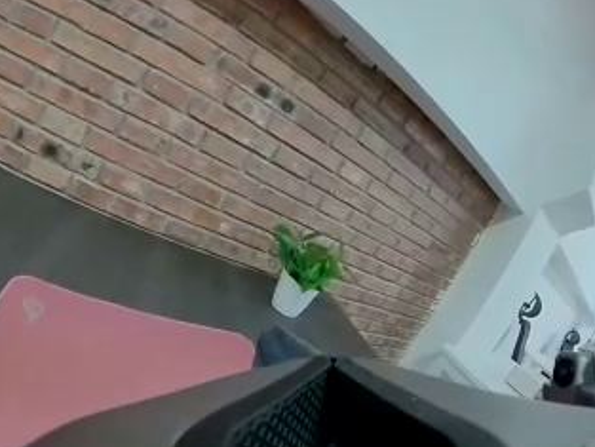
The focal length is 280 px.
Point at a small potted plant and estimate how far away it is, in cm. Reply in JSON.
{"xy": [312, 265], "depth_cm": 68.3}
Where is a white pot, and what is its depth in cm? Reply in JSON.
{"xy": [291, 299], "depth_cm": 66.1}
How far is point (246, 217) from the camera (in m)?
0.754
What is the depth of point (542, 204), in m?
1.112
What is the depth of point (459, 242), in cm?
121.5
